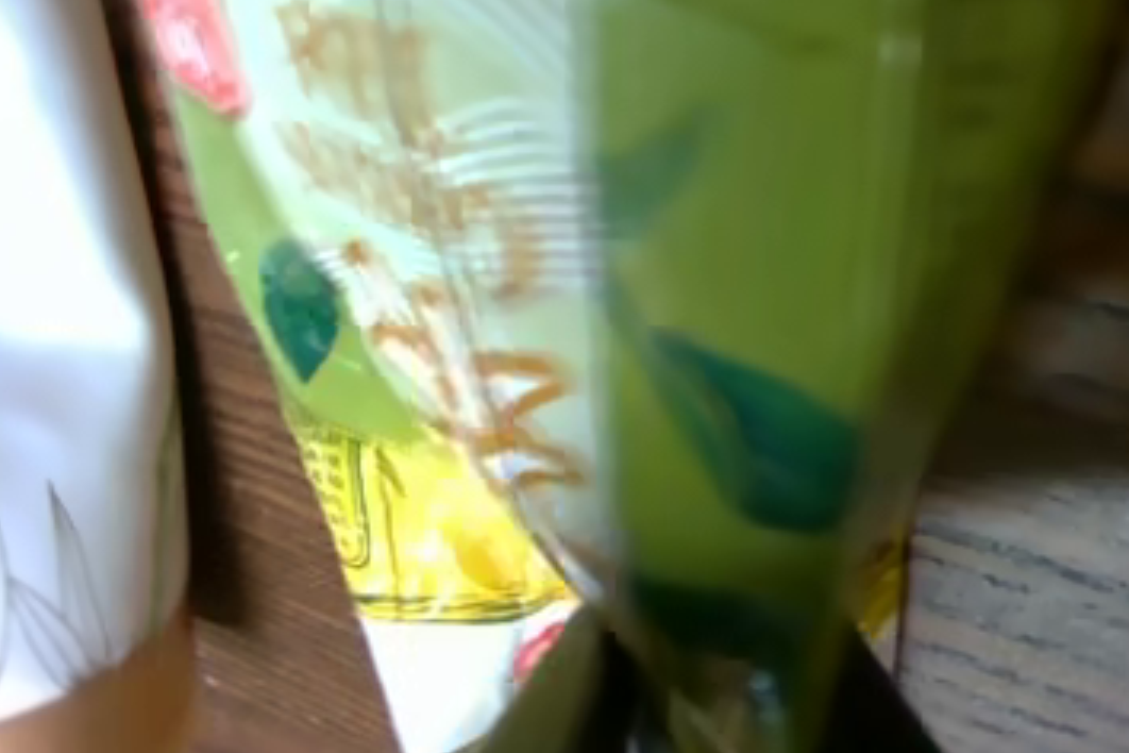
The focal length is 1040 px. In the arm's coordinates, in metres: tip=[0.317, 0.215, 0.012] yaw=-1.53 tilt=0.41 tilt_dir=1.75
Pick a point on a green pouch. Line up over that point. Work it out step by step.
Green pouch: at (652, 193)
Going straight down, the gripper lands at: (706, 662)
Gap right in the image ≈ 0.003 m
Gap up in the image ≈ 0.053 m
Image right, in the arm's axes = (cos(yaw), sin(yaw)) = (cos(-1.53), sin(-1.53)) = (0.041, -0.999)
Image up, in the arm's axes = (-sin(yaw), cos(yaw)) = (0.999, 0.041)
Move = gap right * image right + gap up * image up = 0.003 * (0.041, -0.999) + 0.053 * (0.999, 0.041) = (0.053, -0.001) m
Target = tip + move = (0.317, 0.215) + (0.053, -0.001) = (0.370, 0.214) m
Length of the move = sqrt(0.053^2 + (-0.001)^2) = 0.053 m
Lined up before moving (within 0.02 m)? 0.053 >= 0.02, so no
